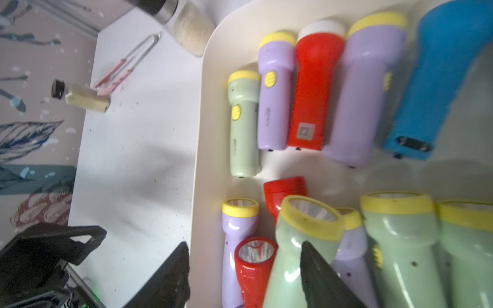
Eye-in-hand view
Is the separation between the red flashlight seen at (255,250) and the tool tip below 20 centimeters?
Yes
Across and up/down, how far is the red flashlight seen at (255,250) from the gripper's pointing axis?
Right: 1.0 centimeters / down: 7.9 centimeters
